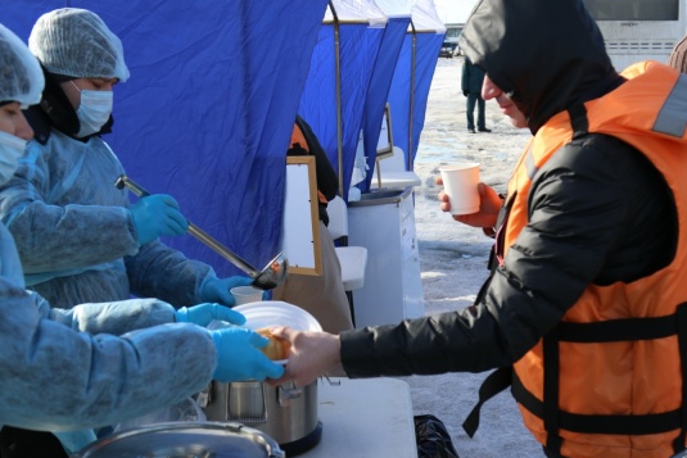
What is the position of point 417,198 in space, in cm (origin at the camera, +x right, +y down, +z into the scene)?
(93, -38, 1182)

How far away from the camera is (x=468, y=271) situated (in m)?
8.31

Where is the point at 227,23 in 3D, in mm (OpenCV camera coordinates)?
(-545, -969, 4484)

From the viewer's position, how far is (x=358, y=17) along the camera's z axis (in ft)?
18.9

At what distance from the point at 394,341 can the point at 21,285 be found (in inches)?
31.1

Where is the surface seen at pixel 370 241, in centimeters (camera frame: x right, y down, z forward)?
(18, 9, 651)

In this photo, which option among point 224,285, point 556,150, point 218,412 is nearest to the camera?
point 556,150

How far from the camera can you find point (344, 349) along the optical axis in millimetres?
2119

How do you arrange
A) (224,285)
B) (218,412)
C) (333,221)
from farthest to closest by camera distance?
(333,221) → (224,285) → (218,412)

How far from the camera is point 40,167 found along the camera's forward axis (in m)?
2.80

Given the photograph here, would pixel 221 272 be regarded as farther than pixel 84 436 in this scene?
Yes

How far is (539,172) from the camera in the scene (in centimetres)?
201

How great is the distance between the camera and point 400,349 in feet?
6.80

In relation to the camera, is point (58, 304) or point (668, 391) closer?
point (668, 391)

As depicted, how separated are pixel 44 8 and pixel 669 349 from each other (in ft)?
11.8

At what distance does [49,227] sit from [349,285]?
2.97 meters

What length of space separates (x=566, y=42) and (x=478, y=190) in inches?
35.5

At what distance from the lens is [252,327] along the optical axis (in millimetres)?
2285

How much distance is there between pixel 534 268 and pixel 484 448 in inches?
116

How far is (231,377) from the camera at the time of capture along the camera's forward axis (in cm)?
197

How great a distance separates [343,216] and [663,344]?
3.97 m

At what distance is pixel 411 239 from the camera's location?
6.94m
